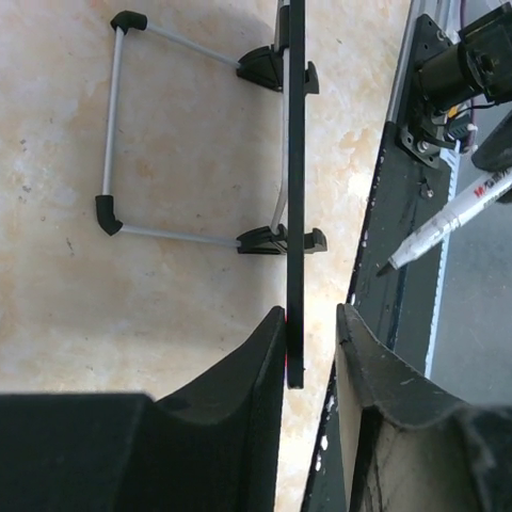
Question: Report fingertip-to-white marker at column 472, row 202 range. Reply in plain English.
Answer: The straight-line distance between the gripper tips and the white marker at column 472, row 202 is 7 centimeters.

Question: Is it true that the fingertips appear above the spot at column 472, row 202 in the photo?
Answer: No.

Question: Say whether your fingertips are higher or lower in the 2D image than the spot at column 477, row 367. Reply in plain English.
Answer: The fingertips are higher in the 2D image.

